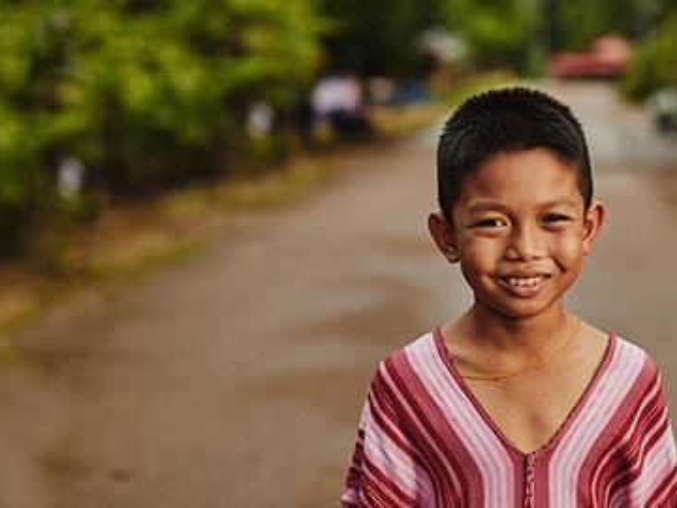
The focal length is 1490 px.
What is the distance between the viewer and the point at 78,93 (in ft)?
38.1

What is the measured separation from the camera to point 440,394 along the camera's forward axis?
266 centimetres

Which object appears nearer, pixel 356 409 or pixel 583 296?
pixel 356 409

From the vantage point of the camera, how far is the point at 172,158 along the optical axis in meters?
19.4

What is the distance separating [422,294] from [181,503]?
546 centimetres

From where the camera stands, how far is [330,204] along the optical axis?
735 inches

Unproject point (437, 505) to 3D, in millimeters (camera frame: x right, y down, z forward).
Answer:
(180, 459, 2714)

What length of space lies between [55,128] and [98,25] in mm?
937

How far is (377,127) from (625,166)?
1426cm

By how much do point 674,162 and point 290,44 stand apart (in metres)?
7.09

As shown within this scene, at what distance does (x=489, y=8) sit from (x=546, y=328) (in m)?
30.3

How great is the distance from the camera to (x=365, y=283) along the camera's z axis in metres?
11.8

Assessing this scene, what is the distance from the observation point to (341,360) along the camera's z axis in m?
8.64

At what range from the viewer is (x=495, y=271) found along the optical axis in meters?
2.58

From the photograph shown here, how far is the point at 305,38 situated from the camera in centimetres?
2028

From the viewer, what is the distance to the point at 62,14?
11.4 meters

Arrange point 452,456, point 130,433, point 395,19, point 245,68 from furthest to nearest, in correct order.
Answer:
point 395,19
point 245,68
point 130,433
point 452,456

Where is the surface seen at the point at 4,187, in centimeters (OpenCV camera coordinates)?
(-233, -47, 1037)

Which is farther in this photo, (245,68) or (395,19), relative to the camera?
(395,19)

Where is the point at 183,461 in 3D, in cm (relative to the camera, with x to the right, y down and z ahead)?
(-67, 89, 640)

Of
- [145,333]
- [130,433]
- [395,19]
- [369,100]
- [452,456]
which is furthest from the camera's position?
[369,100]

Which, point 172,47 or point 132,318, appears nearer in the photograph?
point 132,318

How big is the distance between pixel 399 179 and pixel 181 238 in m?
7.41
